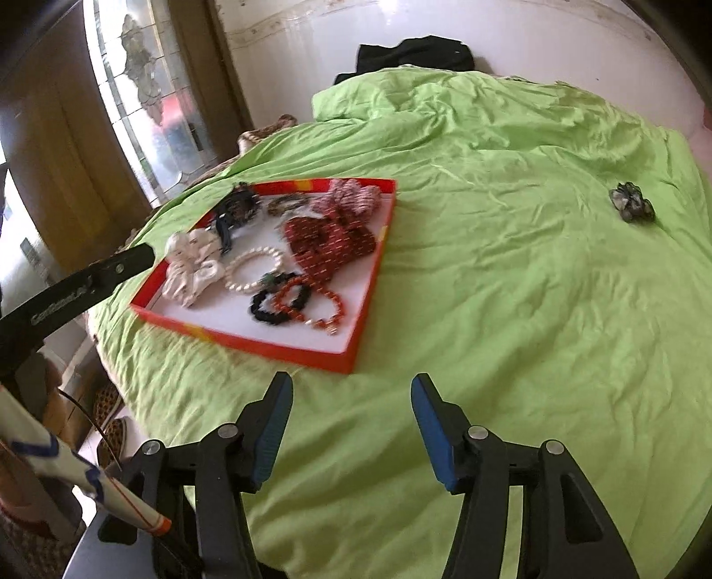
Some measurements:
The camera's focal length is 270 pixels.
Q: how far away is the red-rimmed tray at (267, 345) from the camera in this shot
Answer in a sentence.
A: The camera depth at the red-rimmed tray at (267, 345) is 193 mm.
Q: What's the depth to the point at (411, 344)? Answer in a sentence.
A: The depth of the point at (411, 344) is 203 mm.
Q: What distance separates the white scrunchie at (194, 267) from the camera? Answer in a sentence.
A: Judging by eye, the white scrunchie at (194, 267) is 270 mm from the camera.
Q: How far does the camera sit from the dark red dotted scrunchie at (329, 243)? Answer in a sentence.
A: Along the camera's viewing axis, the dark red dotted scrunchie at (329, 243) is 250 mm out.
Q: So how far is the red-rimmed tray at (267, 345) from the dark red dotted scrunchie at (329, 243)? Answer in a sentence.
A: A straight line from the red-rimmed tray at (267, 345) to the dark red dotted scrunchie at (329, 243) would be 113 mm long.
Q: Which one is closer to the lens, the red-and-white checked scrunchie at (352, 198) or the point at (162, 361), in this image? Answer in a sentence.
A: Of the red-and-white checked scrunchie at (352, 198) and the point at (162, 361), the lower depth value goes to the point at (162, 361).
